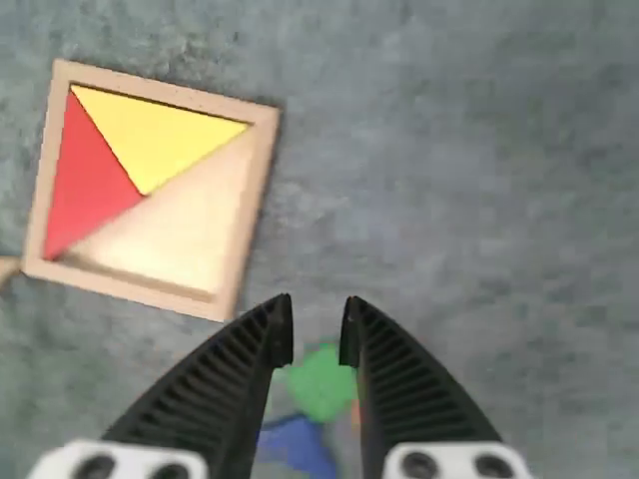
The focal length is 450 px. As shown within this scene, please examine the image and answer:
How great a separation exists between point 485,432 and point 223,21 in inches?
9.19

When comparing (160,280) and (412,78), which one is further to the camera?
(160,280)

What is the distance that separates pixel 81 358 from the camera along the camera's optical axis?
0.900ft

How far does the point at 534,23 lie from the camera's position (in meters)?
0.23

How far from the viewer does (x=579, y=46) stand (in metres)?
0.23

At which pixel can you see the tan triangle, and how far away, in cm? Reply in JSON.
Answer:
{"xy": [6, 269], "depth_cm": 26.6}

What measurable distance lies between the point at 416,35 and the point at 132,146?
0.533 ft

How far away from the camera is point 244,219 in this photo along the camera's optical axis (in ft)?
0.83

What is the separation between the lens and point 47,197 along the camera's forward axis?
254 millimetres

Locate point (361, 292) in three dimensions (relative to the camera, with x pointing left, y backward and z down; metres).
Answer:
(-0.018, -0.261, 0.031)

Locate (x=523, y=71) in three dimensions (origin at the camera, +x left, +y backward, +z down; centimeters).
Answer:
(-10.1, -23.5, -8.8)

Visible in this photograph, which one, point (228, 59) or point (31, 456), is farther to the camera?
point (31, 456)

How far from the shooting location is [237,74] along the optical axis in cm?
24.3

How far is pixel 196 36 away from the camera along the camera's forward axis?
9.48 inches

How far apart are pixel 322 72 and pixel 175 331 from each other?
0.17 m

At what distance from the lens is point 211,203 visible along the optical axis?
0.26 meters

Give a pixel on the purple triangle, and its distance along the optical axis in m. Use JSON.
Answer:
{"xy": [295, 444], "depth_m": 0.276}

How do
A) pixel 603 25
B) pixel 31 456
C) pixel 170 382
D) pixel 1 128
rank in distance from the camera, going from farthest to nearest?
pixel 31 456 → pixel 1 128 → pixel 603 25 → pixel 170 382

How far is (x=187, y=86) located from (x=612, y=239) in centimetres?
24.8
